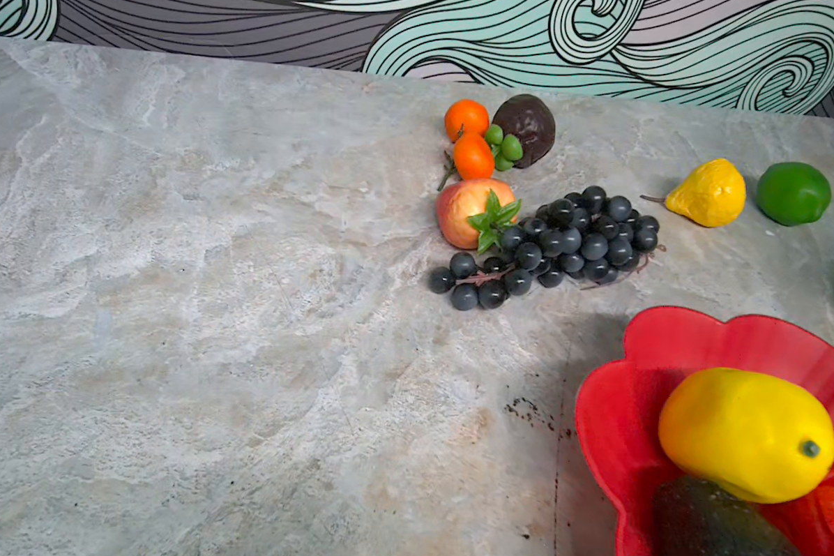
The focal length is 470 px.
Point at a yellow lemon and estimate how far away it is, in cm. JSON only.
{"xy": [745, 429], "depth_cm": 22.8}
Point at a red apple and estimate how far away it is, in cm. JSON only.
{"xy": [461, 199], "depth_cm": 34.6}
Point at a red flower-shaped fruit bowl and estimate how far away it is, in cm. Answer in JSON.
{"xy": [676, 342], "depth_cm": 29.8}
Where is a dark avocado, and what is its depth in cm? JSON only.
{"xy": [722, 551], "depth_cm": 20.4}
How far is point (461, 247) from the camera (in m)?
0.369
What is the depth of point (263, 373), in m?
0.283
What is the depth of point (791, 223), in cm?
47.5
